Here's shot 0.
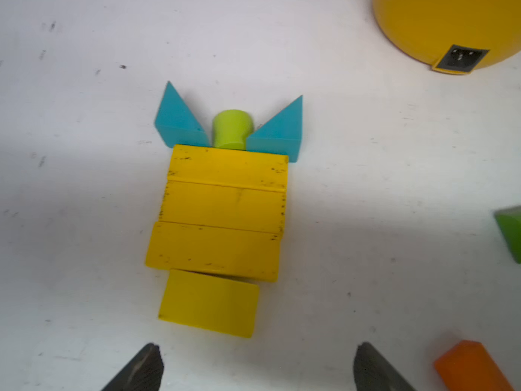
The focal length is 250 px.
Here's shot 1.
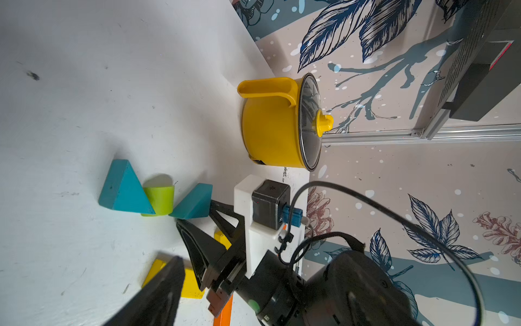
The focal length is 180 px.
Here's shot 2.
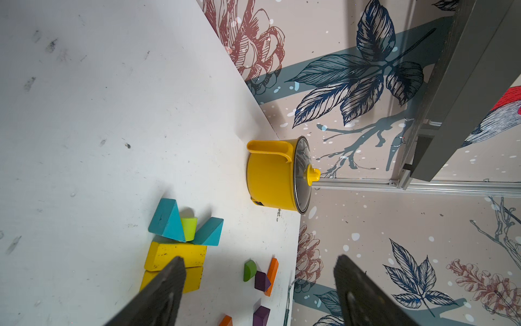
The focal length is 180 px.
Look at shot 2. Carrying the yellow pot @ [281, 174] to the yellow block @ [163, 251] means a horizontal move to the left in the frame.
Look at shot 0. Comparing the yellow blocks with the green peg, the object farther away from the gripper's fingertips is the green peg.
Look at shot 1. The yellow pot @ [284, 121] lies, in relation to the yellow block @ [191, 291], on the right side of it in the image.
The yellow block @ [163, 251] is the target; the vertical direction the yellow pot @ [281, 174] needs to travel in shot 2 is down.
